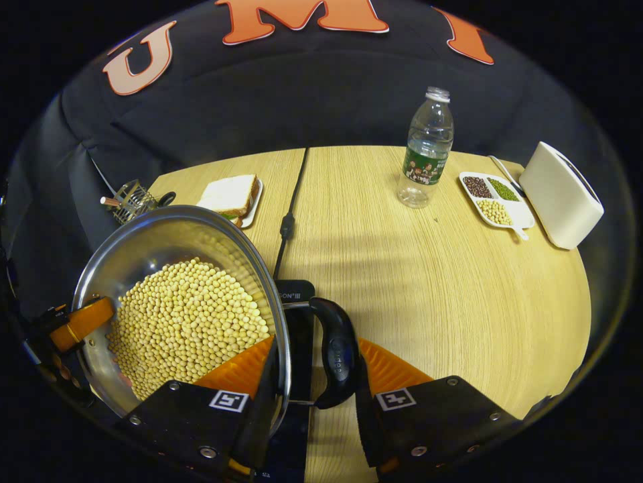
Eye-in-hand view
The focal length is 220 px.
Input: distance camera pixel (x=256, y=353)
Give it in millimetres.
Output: The depth is 109 millimetres.
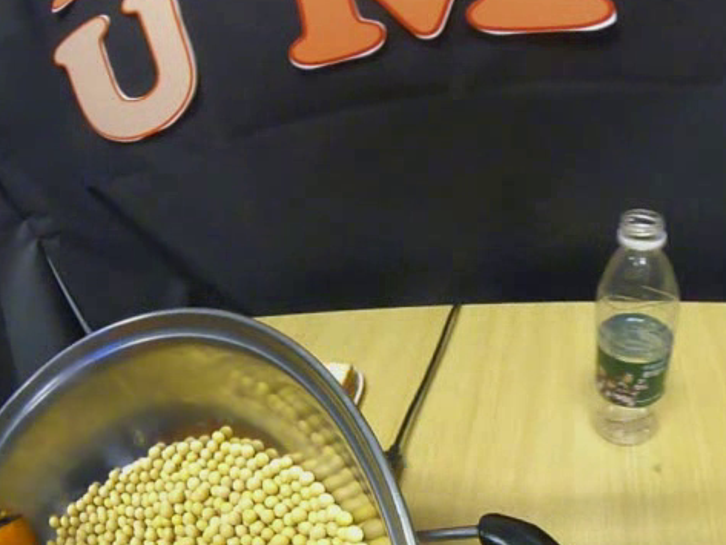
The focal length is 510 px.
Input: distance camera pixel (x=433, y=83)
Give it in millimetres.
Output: The depth is 509 millimetres.
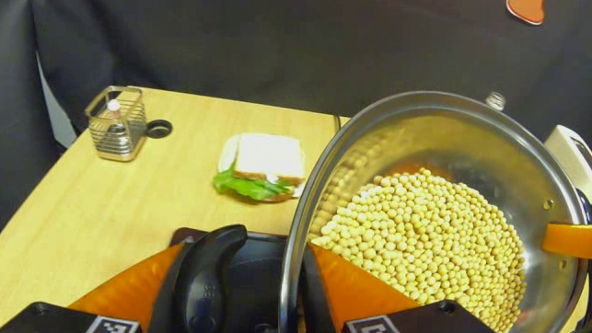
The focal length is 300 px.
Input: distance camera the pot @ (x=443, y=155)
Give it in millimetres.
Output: The depth is 223 millimetres.
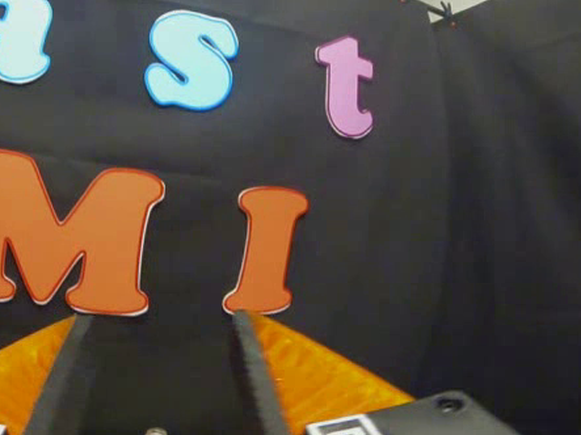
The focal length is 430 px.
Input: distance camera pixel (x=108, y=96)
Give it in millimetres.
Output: The depth is 550 millimetres.
